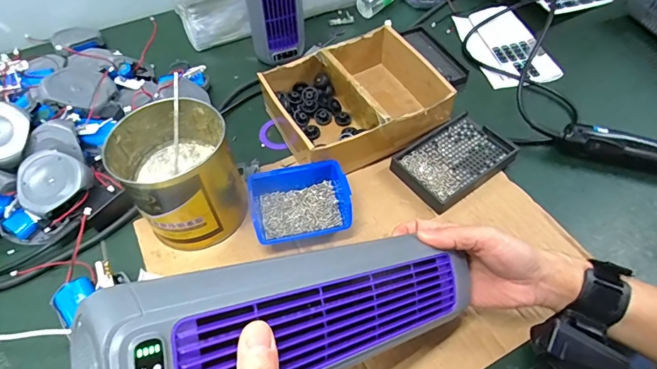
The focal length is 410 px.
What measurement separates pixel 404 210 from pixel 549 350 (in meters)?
0.205

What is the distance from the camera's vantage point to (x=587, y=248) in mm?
472

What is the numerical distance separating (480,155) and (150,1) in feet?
2.191

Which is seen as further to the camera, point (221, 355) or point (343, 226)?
point (343, 226)

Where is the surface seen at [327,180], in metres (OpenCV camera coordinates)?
(-0.002, -0.005, 0.495)

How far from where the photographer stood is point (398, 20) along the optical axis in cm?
78.7

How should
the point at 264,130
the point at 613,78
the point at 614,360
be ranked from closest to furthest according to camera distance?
the point at 614,360 < the point at 264,130 < the point at 613,78

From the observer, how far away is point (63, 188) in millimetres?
468

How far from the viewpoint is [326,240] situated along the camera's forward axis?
469 millimetres

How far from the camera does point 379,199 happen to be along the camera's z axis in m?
0.505

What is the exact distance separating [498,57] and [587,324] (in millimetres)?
457

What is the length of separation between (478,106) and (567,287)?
32.5 cm

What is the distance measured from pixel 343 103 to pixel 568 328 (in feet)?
1.227

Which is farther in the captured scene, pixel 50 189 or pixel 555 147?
pixel 555 147

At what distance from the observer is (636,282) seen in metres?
0.354

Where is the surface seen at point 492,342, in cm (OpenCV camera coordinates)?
(15.9, 15.3, 40.4)

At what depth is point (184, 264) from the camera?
454 mm

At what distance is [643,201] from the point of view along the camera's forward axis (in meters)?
0.506

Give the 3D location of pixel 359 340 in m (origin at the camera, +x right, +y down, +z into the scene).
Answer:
(0.021, 0.107, 0.281)

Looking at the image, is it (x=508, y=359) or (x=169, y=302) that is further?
(x=508, y=359)

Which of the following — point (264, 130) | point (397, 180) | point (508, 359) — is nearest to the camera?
point (508, 359)

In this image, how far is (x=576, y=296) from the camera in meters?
0.356

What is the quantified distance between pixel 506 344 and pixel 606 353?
8.0 cm
